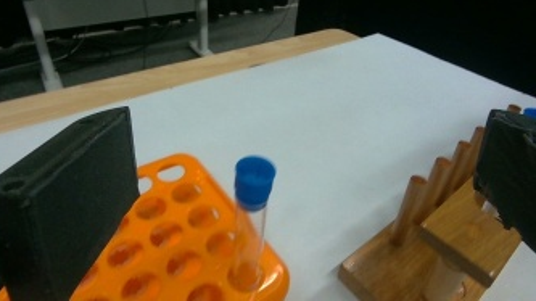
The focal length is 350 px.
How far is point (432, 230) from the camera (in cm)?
16.3
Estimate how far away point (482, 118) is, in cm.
41.9
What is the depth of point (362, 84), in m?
0.467
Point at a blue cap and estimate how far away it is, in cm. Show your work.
Position in the image: (256, 171)
Endpoints: (255, 156), (255, 210)
Apparent size = 210 − 156 = 54 px
Actual size ≈ 2.1 cm
Depth = focal length × actual size ÷ apparent size = 350 × 2.1 ÷ 54 = 13.6 cm
